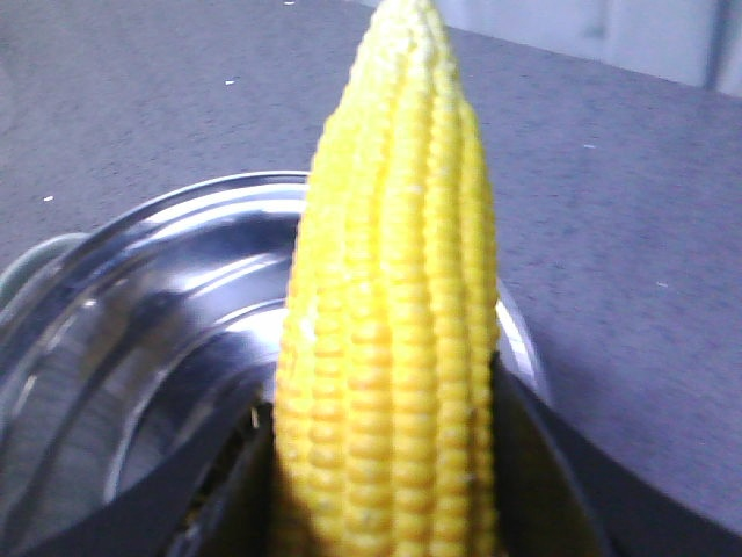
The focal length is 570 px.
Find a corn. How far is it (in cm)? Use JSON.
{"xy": [385, 464], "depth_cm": 8.8}
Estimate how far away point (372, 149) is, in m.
0.109
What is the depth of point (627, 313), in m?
0.361
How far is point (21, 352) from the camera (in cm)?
25.5
